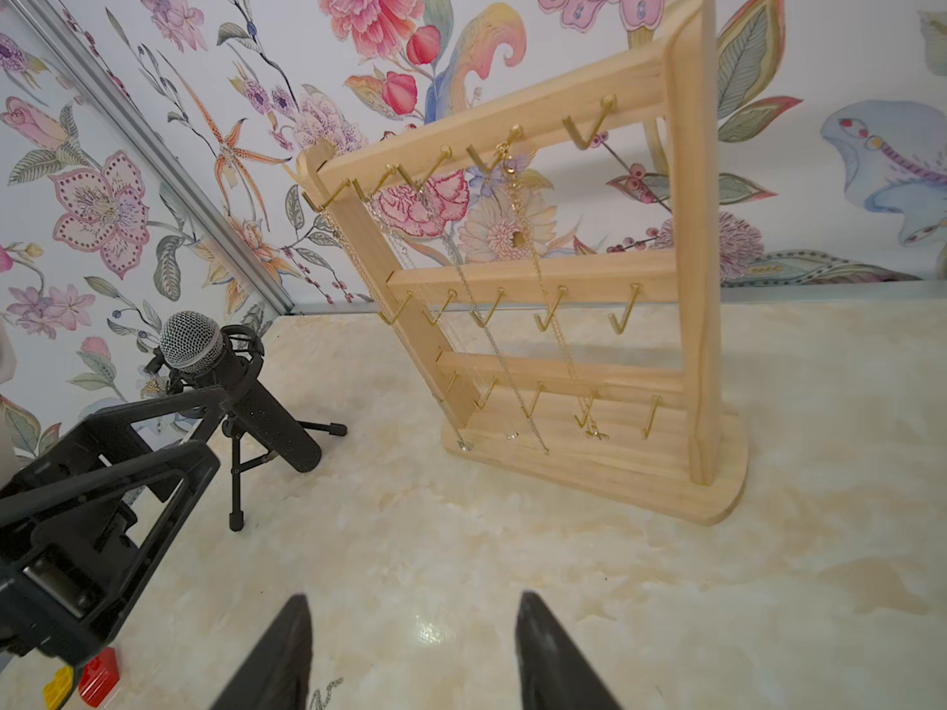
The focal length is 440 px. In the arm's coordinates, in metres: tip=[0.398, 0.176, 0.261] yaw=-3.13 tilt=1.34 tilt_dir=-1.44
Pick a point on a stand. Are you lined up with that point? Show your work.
Stand: pixel (694, 271)
Spot straight below the gripper: below the picture
Gap right in the picture ≈ 0.114 m
Gap up in the picture ≈ 0.140 m
Picture right, in the arm's axes = (cos(yaw), sin(yaw)) = (cos(-3.13), sin(-3.13)) = (-1.000, -0.012)
Picture up, in the arm's axes = (-sin(yaw), cos(yaw)) = (0.012, -1.000)
Move = gap right × picture right + gap up × picture up = 0.114 × (-1.000, -0.012) + 0.140 × (0.012, -1.000) = (-0.112, -0.141) m
Goal = tip + move = (0.398, 0.176) + (-0.112, -0.141) = (0.286, 0.035) m
Length of the move = √((-0.112)² + (-0.141)²) = 0.180 m
Lined up (within 0.02 m)? 0.180 ≥ 0.02, so no
